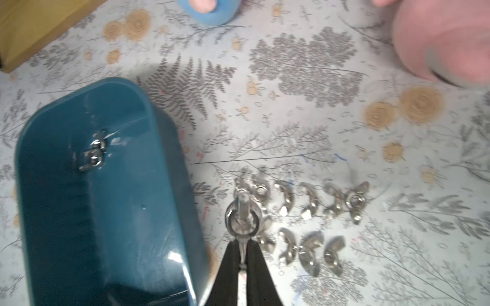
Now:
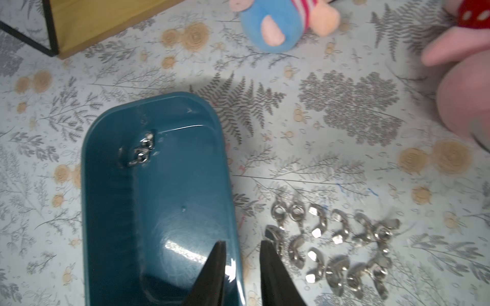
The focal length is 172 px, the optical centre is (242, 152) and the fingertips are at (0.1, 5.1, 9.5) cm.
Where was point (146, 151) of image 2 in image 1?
[98, 153]
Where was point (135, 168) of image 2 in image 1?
[90, 173]
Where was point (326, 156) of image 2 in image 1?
[285, 127]
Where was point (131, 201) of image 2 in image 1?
[88, 208]
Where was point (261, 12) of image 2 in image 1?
out of view
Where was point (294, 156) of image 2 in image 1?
[252, 132]
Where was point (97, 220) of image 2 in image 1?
[41, 232]
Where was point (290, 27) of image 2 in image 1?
out of view
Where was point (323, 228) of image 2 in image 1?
[289, 204]
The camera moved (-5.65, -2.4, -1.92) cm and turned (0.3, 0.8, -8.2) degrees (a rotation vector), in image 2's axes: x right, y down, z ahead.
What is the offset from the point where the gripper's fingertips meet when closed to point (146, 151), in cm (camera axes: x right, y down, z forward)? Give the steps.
Match in image 1: (98, 153)
Lens distortion: small
Corrected for the turn = (98, 153) rotated by (-0.3, -0.8, 8.2) degrees = (95, 133)
Shift in x = 95 - 146 = -51 px
Pixels from centre = 95 - 242 = -147 px
Depth = (focal length * move right - pixels from centre * move ahead) / shift = (172 * (-5.65) - (-147) * (-1.92)) / (-51) = (-971.8 - 282.24) / (-51) = -1254.04 / (-51) = 24.6 cm
Right of the camera = (x - centre x) * depth / focal length = (146 - 242) * 24.6 / 172 = -13.7 cm
Down from the camera = (y - centre y) * depth / focal length = (151 - 152) * 24.6 / 172 = -0.1 cm
From the fingertips = (right, down, depth) - fingertips = (-13.7, -0.1, 24.6) - (0.1, 5.1, 9.5) = (-13.8, -5.2, 15.1) cm
Between the fingers? no
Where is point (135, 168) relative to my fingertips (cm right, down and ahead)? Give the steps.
Match in image 1: (90, 173)
Lens distortion: small
Corrected for the turn = (90, 173) rotated by (-0.3, -0.8, 8.2) degrees = (84, 152)
Shift in x = 84 - 135 = -51 px
Pixels from centre = 84 - 242 = -158 px
Depth = (focal length * move right - pixels from centre * move ahead) / shift = (172 * (-5.65) - (-158) * (-1.92)) / (-51) = (-971.8 - 303.36) / (-51) = -1275.16 / (-51) = 25.0 cm
Right of the camera = (x - centre x) * depth / focal length = (135 - 242) * 25.0 / 172 = -15.6 cm
Down from the camera = (y - centre y) * depth / focal length = (168 - 152) * 25.0 / 172 = 2.3 cm
From the fingertips = (right, down, depth) - fingertips = (-15.6, 2.3, 25.0) - (0.1, 5.1, 9.5) = (-15.7, -2.8, 15.5) cm
Between the fingers? no
